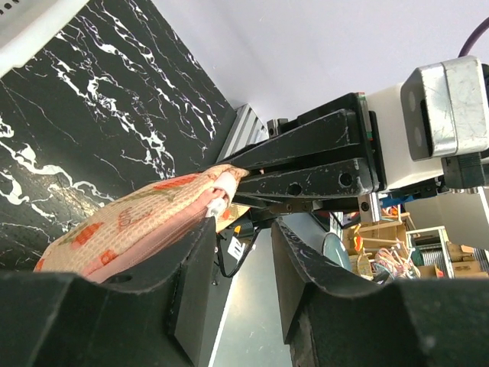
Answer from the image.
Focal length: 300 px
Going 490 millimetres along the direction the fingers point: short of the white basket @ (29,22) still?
Nope
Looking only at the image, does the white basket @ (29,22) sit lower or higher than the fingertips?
Higher
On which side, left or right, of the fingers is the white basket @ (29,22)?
Left
